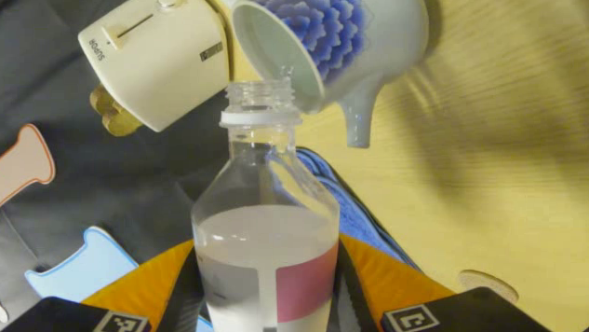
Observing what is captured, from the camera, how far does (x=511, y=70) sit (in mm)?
110

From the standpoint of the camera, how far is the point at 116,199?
477 mm

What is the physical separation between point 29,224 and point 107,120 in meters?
0.371

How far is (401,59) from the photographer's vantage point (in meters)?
0.126

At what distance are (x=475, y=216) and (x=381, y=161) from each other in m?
0.116

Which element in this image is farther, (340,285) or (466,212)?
(466,212)

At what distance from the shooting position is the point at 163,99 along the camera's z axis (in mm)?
353

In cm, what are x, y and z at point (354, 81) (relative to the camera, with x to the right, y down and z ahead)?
(2.7, -4.1, 12.4)

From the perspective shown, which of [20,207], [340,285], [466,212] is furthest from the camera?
[20,207]

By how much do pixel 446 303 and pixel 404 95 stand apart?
15.6 centimetres

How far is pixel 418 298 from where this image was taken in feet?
0.305

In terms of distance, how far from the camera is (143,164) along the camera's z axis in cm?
49.0

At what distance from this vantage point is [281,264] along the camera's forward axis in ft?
0.337

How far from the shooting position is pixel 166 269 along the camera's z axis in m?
0.111

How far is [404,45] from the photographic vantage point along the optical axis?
12.0cm

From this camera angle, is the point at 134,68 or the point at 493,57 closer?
the point at 493,57

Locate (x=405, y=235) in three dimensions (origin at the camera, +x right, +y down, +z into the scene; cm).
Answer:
(14.8, 11.0, 37.3)

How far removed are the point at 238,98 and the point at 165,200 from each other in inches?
18.26

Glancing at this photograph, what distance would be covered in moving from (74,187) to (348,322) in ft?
1.774

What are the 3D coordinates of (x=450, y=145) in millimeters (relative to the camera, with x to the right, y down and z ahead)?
(112, -11, 192)

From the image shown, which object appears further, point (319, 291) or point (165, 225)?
point (165, 225)

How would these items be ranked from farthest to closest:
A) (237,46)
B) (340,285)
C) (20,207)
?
1. (20,207)
2. (237,46)
3. (340,285)

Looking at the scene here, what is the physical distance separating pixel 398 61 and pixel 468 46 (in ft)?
0.135
